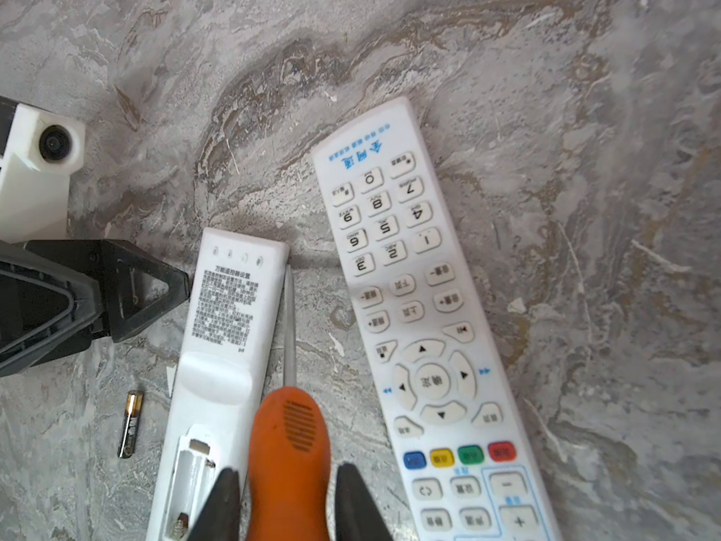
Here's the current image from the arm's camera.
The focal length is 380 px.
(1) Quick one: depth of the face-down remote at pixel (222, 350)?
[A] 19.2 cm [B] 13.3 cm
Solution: [A]
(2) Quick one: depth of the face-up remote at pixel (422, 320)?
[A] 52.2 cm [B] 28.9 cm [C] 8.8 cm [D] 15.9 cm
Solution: [D]
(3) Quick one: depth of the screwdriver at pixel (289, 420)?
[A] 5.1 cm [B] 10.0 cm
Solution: [B]
